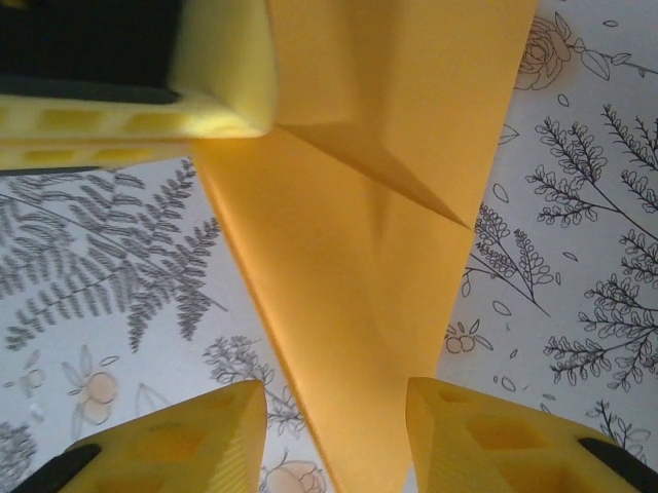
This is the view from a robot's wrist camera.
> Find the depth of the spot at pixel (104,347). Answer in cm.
13.7 centimeters.
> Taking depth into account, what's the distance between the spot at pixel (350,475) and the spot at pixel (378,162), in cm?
9.8 centimeters.
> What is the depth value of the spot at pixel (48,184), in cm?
14.2 centimeters.
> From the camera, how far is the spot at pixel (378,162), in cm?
12.6 centimeters.
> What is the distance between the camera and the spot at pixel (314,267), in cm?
12.2 centimeters.
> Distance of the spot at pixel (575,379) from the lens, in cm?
12.3 centimeters.
